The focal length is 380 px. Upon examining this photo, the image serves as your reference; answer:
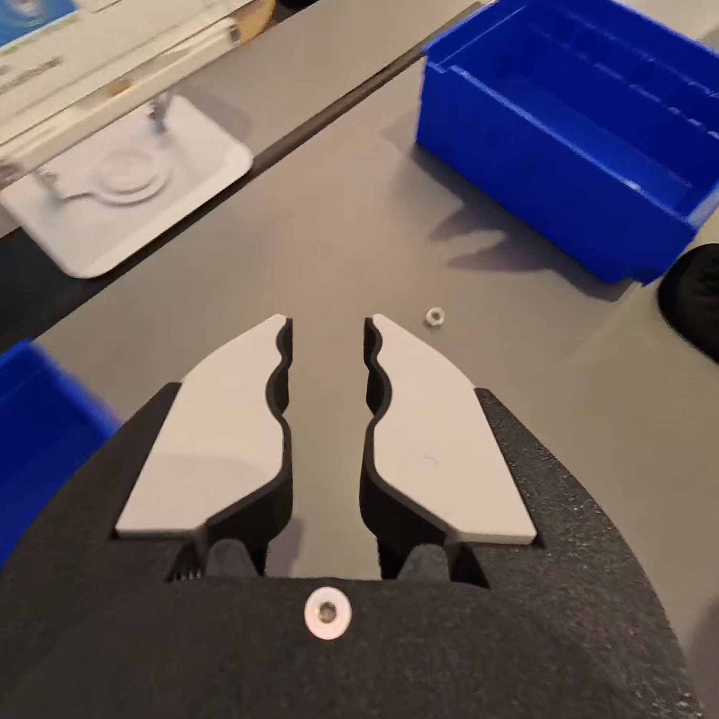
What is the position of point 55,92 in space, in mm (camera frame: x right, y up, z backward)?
(-195, 170, -223)

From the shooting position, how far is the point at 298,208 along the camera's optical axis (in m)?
0.398

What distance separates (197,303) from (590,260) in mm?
387

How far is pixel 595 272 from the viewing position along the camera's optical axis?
404mm

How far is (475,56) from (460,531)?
51.7 centimetres

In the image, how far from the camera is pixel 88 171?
1.227ft

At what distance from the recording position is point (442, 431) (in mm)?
85

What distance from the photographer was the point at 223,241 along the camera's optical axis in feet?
1.230

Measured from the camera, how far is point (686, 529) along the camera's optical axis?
33.5cm

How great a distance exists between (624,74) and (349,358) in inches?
17.30

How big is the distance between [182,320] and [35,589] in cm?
32.1

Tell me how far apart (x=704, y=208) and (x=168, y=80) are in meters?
0.480

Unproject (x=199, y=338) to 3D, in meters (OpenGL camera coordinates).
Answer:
(-0.149, 0.020, -0.339)

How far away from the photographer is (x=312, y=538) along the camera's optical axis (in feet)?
0.980

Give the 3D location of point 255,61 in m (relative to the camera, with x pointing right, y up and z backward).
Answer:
(-0.136, 0.382, -0.466)

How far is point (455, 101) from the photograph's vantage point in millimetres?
368

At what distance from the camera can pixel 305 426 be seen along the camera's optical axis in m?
0.326

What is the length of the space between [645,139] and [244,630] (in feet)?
1.979
